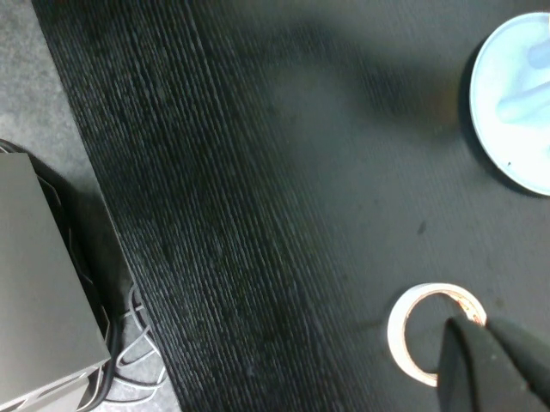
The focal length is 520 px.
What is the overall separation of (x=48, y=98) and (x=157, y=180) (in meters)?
0.935

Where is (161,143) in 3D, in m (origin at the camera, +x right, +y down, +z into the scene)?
(-0.091, -0.058, 0.443)

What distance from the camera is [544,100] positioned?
0.529m

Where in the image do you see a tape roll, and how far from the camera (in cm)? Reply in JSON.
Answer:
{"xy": [411, 330], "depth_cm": 48.4}

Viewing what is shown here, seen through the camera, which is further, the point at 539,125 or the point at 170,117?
the point at 539,125

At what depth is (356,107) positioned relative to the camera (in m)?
0.485

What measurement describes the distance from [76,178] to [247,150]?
89.4cm

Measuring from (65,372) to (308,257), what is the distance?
747 millimetres

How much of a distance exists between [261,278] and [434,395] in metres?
0.194

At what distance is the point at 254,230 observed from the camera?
17.95 inches

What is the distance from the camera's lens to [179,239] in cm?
44.1

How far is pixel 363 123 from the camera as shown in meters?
0.486

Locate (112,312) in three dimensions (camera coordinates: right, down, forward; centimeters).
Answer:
(-37.1, 23.9, 124.1)

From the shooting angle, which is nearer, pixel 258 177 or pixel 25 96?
pixel 258 177

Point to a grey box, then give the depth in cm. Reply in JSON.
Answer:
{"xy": [43, 282], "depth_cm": 105.5}

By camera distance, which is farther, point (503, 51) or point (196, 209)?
point (503, 51)

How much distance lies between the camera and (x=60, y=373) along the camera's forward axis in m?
1.001

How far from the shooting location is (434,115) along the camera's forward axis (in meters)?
0.502

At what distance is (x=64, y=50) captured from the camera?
43.2cm
